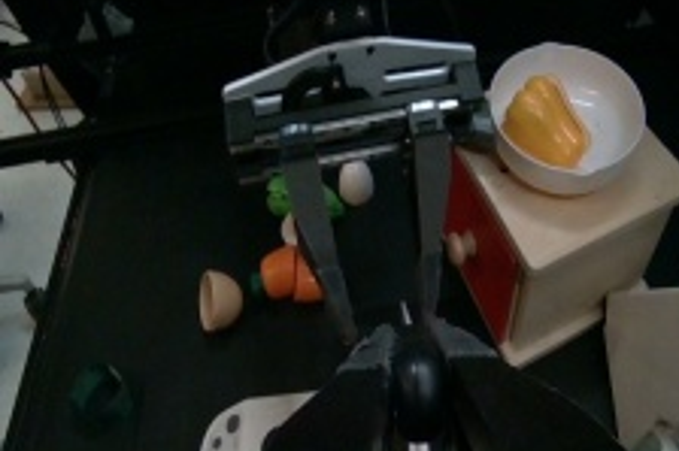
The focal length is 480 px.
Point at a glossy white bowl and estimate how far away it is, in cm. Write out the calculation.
Position in the image: (598, 89)
Endpoints: (530, 182), (595, 52)
Span in pixels = √((595 − 530)² + (182 − 52)²) = 145 px
Real span ≈ 11.4 cm
Depth = focal length × real span ÷ span in pixels = 480 × 11.4 ÷ 145 = 37.7 cm
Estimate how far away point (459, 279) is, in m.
0.456
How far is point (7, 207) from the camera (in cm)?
150.6
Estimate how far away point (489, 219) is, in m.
0.369
